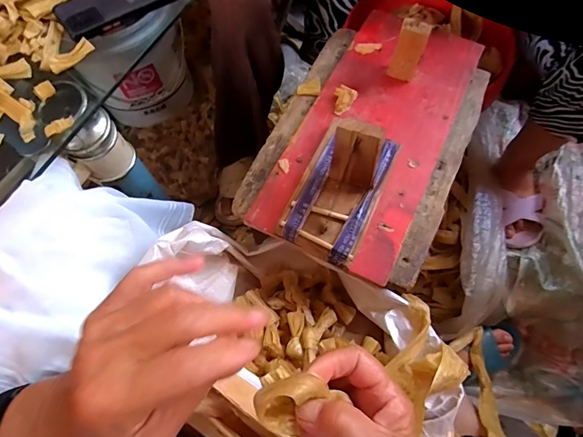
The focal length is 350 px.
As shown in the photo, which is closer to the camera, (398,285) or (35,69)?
(398,285)

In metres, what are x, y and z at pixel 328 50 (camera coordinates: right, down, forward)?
(0.053, -0.240, 0.503)

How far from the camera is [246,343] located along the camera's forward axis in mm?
198

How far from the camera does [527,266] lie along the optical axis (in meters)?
0.653

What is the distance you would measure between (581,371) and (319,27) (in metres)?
0.784

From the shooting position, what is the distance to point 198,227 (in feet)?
1.366

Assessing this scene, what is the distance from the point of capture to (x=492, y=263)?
2.091 feet

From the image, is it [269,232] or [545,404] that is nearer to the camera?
[269,232]

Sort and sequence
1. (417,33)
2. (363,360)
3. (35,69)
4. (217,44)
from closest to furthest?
(363,360) → (417,33) → (35,69) → (217,44)

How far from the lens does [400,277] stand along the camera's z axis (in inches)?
14.85

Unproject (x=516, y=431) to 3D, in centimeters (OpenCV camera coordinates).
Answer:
(43.2, 41.0, 67.9)

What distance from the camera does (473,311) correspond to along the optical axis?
630 mm

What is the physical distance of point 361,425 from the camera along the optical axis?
19.3 centimetres

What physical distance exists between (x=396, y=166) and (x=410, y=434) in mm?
285

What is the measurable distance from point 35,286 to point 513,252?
74.9cm

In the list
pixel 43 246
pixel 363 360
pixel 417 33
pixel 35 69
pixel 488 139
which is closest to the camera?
pixel 363 360

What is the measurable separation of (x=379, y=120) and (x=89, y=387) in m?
0.396

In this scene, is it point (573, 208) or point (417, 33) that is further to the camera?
point (573, 208)

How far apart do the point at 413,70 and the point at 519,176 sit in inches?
16.55

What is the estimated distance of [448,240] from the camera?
71.5 cm

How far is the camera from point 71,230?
1.198 ft

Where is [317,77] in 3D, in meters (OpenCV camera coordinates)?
(0.036, -0.191, 0.477)

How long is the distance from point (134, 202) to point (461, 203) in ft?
2.020
